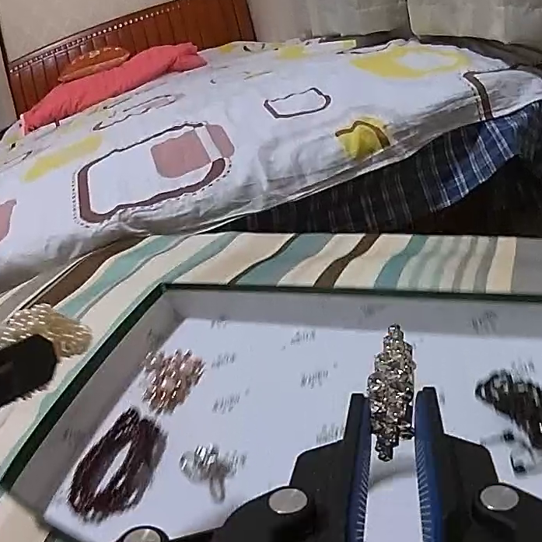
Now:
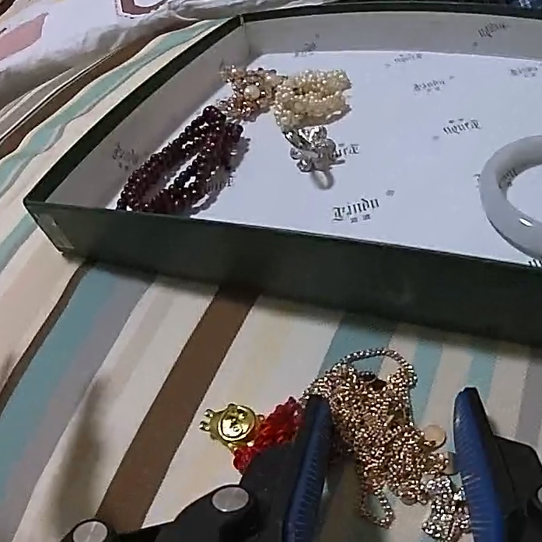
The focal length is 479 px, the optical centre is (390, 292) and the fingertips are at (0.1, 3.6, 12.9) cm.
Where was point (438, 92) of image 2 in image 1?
[321, 386]
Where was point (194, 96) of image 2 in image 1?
[126, 373]
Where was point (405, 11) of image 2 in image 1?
[299, 290]
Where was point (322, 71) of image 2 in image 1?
[228, 357]
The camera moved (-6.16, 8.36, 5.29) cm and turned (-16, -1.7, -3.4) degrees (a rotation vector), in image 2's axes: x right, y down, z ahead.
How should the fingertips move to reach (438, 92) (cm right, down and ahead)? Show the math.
Match in image 1: (321, 386)
Lens distortion: too large to triangulate
Depth: about 24.4 cm
Right of the camera: about 2.6 cm
Down from the camera: about -10.9 cm
Offset = (right, down, depth) - fingertips = (2.6, -10.9, 24.4) - (0.1, 3.6, 12.9) = (2.5, -14.5, 11.5) cm
Would closing now pinch that exact spot? no
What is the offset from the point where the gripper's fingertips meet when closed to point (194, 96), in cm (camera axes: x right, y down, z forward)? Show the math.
Match in image 1: (126, 373)
Lens distortion: too large to triangulate
Depth: about 26.9 cm
Right of the camera: about -12.6 cm
Down from the camera: about -12.5 cm
Offset = (right, down, depth) - fingertips = (-12.6, -12.5, 26.9) - (0.1, 3.6, 12.9) = (-12.7, -16.1, 14.0) cm
Would closing now pinch that exact spot? no
